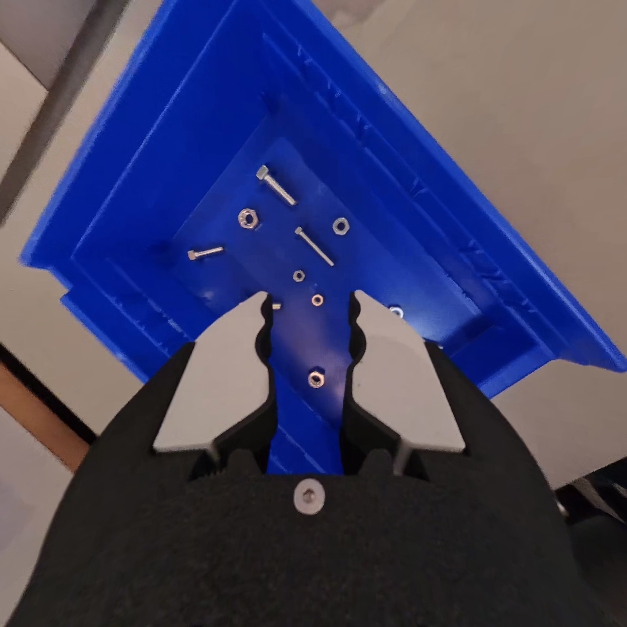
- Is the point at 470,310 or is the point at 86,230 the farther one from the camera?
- The point at 470,310.
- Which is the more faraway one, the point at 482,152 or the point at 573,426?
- The point at 573,426.
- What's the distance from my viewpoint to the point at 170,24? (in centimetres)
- 13 cm.
